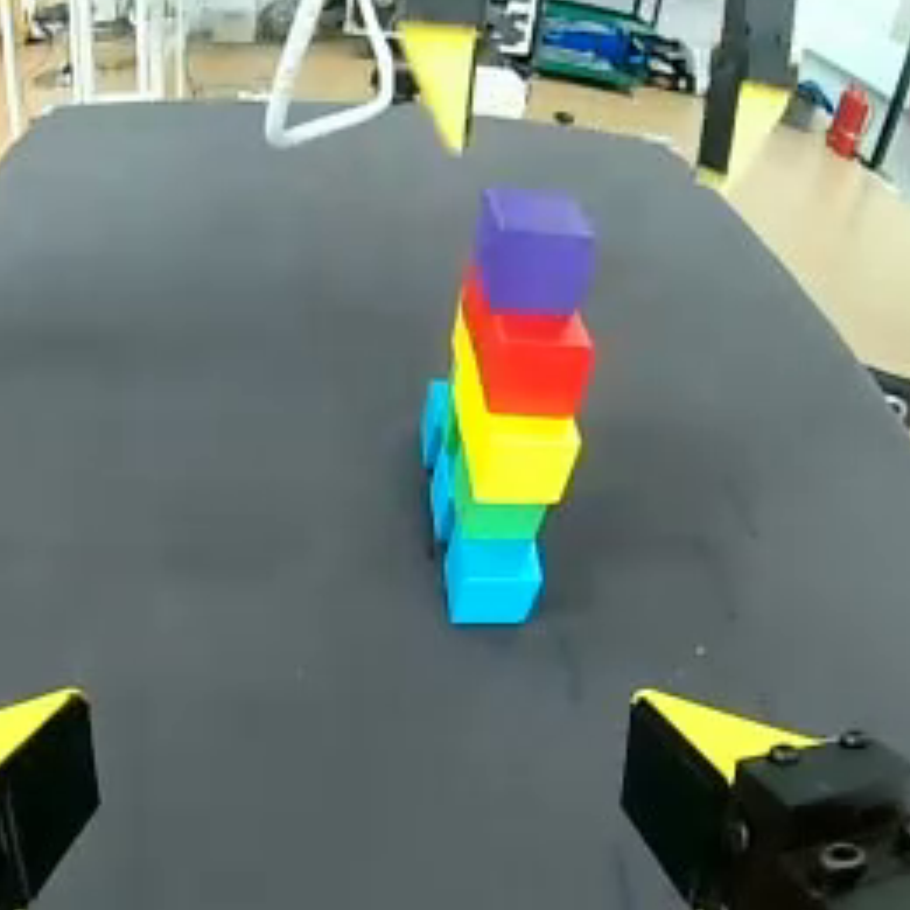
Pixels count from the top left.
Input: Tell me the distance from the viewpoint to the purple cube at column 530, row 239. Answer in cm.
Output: 22 centimetres
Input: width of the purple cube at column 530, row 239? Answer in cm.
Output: 4 centimetres
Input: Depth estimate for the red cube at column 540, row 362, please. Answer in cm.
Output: 23 centimetres
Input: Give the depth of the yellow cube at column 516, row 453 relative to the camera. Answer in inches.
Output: 9 inches
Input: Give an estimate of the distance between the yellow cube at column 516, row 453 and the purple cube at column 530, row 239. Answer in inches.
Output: 3 inches
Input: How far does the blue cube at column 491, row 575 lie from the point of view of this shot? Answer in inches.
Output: 11 inches
